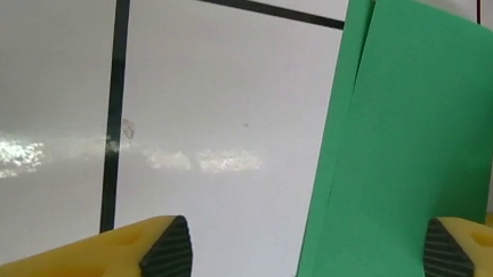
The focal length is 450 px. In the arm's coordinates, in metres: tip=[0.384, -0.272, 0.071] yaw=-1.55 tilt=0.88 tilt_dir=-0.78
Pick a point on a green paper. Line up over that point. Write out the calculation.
Green paper: at (406, 161)
Where the gripper would land: (176, 199)
Offset right in the picture ≈ 0.111 m
Offset up in the picture ≈ 0.006 m
Picture right, in the arm's axes = (cos(yaw), sin(yaw)) = (cos(-1.55), sin(-1.55)) = (0.021, -1.000)
Picture up, in the arm's axes = (-sin(yaw), cos(yaw)) = (1.000, 0.021)
Move = offset right × picture right + offset up × picture up = 0.111 × (0.021, -1.000) + 0.006 × (1.000, 0.021) = (0.008, -0.111) m
New position = tip + move = (0.384, -0.272) + (0.008, -0.111) = (0.392, -0.383) m
Distance to move = √(0.008² + (-0.111)²) = 0.111 m
Lined up before moving (within 0.02 m)? 0.111 ≥ 0.02, so no
